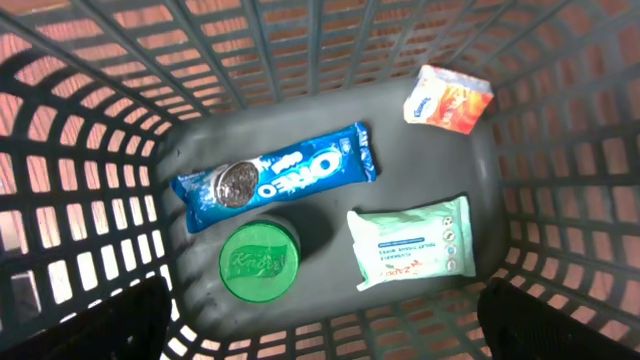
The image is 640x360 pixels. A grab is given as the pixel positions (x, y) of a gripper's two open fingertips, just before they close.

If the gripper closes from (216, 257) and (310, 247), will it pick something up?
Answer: Yes

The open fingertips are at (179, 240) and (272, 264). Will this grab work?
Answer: No

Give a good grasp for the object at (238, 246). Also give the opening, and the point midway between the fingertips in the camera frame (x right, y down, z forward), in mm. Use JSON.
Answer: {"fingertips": [[222, 230], [305, 277]], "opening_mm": 86, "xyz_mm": [-52, 66, 292]}

